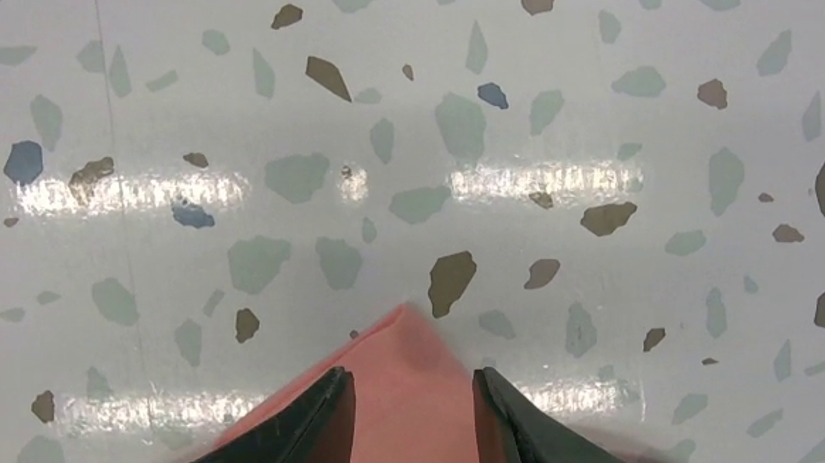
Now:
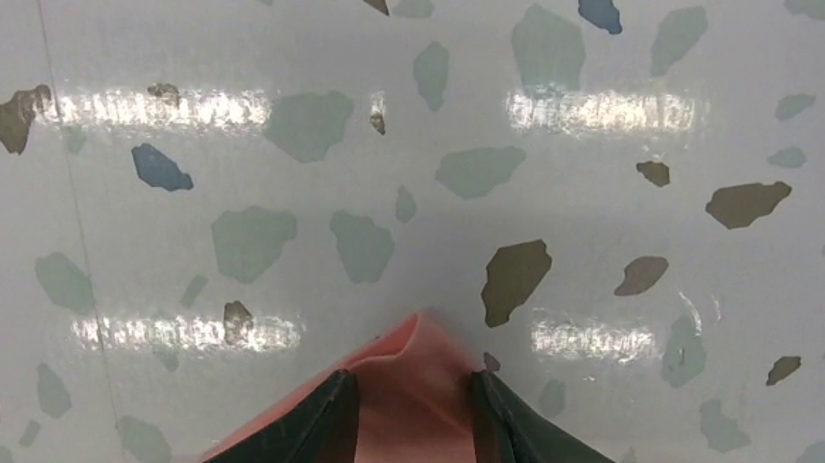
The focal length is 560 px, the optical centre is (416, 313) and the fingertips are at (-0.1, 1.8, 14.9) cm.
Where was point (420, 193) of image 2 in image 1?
[379, 221]
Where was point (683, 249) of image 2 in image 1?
[569, 253]
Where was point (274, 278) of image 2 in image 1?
[274, 289]
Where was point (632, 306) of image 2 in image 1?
[538, 296]
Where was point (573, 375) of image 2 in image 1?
[501, 353]
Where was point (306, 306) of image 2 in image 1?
[300, 310]
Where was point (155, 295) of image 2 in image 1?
[183, 307]
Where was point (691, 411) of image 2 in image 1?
[591, 375]
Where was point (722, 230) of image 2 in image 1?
[593, 237]
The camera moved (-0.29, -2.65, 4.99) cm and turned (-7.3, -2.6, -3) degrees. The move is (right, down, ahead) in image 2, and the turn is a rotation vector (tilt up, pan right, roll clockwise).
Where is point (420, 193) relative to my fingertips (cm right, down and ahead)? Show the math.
In image 1: (379, 221)
Lens distortion: small
With the camera's turn undone = (379, 221) rotated by (7.3, 2.6, 3) degrees = (411, 145)
Disparity in y = 145 - 193 = -48 px
Pixels from centre = 145 - 313 = -168 px
Depth = (focal length * move down - pixels from centre * move ahead) / disparity = (560 * (-2.65) - (-168) * 4.99) / (-48) = (-1484 - (-838.32)) / (-48) = -645.68 / (-48) = 13.5 cm
Right of the camera = (x - centre x) * depth / focal length = (420 - 416) * 13.5 / 560 = 0.1 cm
Down from the camera = (y - centre y) * depth / focal length = (193 - 313) * 13.5 / 560 = -2.9 cm
Offset = (right, down, depth) - fingertips = (0.1, -2.9, 13.5) - (-0.1, 1.8, 14.9) = (0.2, -4.7, -1.4) cm
Between the fingers? no
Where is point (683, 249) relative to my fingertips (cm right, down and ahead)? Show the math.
In image 1: (569, 253)
Lens distortion: small
With the camera's turn undone = (569, 253) rotated by (7.3, 2.6, 3) degrees = (605, 187)
Disparity in x = 605 - 683 = -78 px
Pixels from centre = 605 - 416 = 189 px
Depth = (focal length * move right - pixels from centre * move ahead) / disparity = (560 * (-0.29) - 189 * 4.99) / (-78) = (-162.4 - 943.11) / (-78) = -1105.51 / (-78) = 14.2 cm
Right of the camera = (x - centre x) * depth / focal length = (683 - 416) * 14.2 / 560 = 6.8 cm
Down from the camera = (y - centre y) * depth / focal length = (249 - 313) * 14.2 / 560 = -1.6 cm
Offset = (right, down, depth) - fingertips = (6.8, -1.6, 14.2) - (-0.1, 1.8, 14.9) = (6.9, -3.4, -0.7) cm
Between the fingers? no
